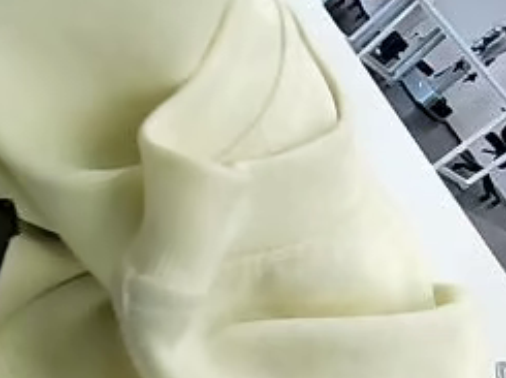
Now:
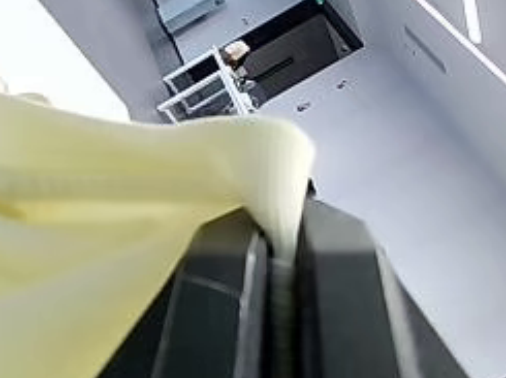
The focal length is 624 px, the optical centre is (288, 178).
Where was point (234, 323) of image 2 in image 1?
on the gripper
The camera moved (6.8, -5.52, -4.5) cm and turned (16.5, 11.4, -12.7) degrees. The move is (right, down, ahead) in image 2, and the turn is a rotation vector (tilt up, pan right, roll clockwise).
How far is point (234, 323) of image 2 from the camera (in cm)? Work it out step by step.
Match in image 1: it moves with the camera, so can't triangulate
Depth ≈ 6.7 cm
